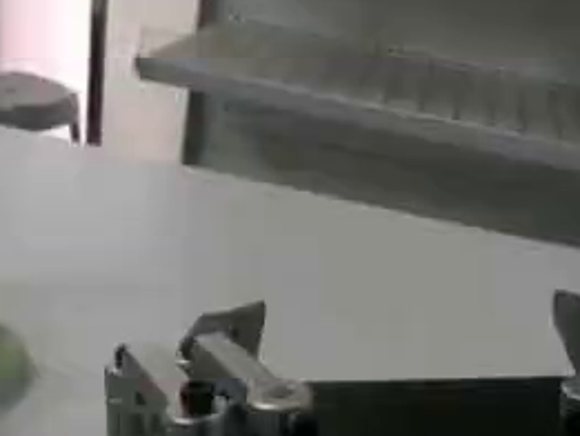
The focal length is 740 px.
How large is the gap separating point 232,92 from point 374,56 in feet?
1.212

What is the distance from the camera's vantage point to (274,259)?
0.552 metres

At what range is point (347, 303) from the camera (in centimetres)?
50.7

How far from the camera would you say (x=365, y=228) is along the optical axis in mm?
617

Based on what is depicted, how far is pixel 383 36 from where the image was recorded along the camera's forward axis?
1.481 meters

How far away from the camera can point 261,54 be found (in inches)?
52.89

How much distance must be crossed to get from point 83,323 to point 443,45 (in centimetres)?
116.0

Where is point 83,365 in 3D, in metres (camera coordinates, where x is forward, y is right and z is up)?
(0.421, -0.108, -0.078)

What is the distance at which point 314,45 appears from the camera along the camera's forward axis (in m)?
1.453

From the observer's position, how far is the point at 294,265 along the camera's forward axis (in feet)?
1.787

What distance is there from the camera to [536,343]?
485mm

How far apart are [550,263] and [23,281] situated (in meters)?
0.395

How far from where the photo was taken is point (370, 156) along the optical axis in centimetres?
156.4

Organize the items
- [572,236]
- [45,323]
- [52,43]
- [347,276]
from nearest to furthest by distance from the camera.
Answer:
[45,323] < [347,276] < [572,236] < [52,43]

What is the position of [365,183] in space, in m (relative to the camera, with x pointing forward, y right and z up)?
(1.586, 0.167, 0.075)

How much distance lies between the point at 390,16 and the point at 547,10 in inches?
12.42

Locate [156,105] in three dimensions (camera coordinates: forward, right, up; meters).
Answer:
(1.566, -0.269, 0.235)

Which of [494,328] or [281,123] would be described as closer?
[494,328]

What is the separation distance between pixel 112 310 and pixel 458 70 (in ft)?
3.631

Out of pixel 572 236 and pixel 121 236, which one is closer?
pixel 121 236

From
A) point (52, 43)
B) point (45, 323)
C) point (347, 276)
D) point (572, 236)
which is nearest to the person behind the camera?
point (45, 323)

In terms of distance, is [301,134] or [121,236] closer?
[121,236]

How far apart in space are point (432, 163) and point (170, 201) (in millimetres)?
997
